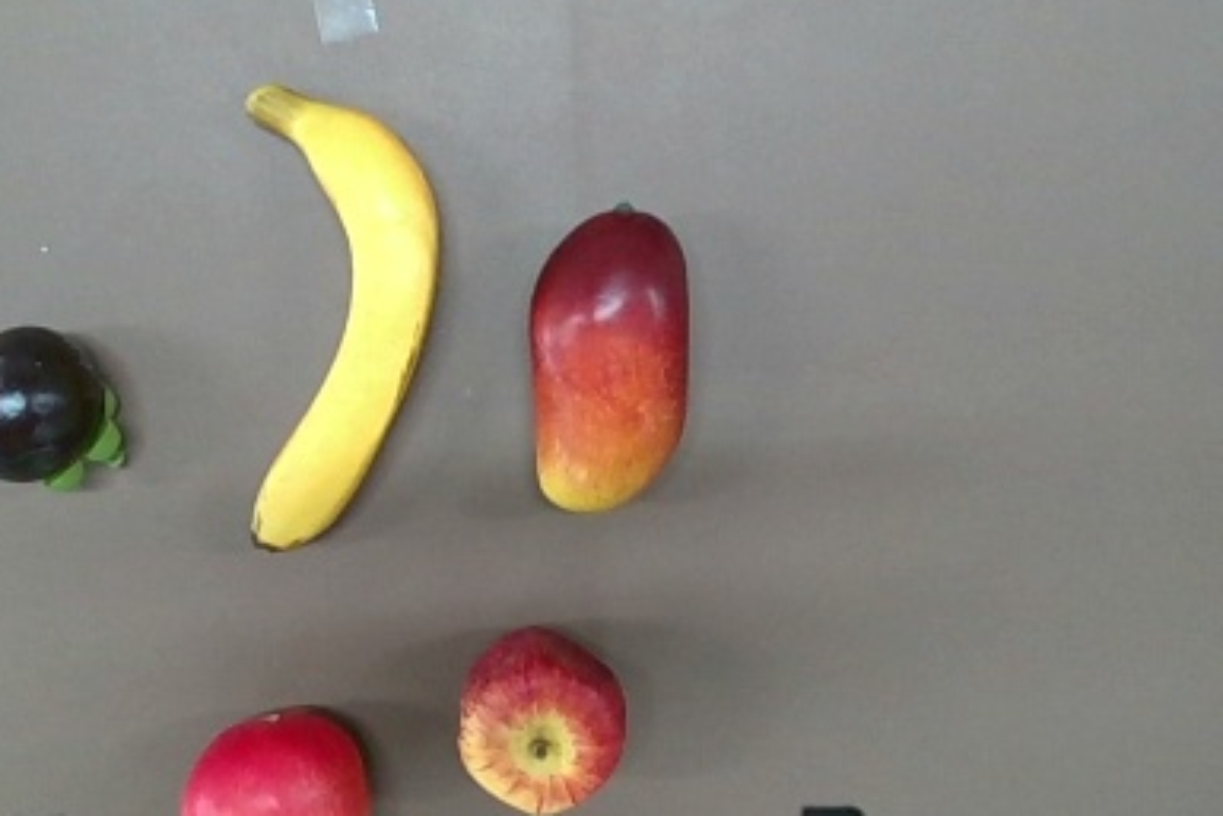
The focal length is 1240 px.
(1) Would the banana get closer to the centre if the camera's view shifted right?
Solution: no
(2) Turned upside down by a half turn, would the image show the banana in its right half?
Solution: yes
